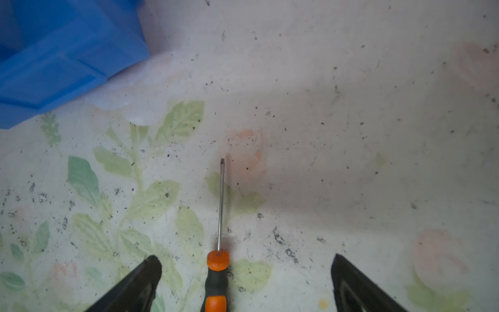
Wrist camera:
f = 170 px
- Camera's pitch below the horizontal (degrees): 81
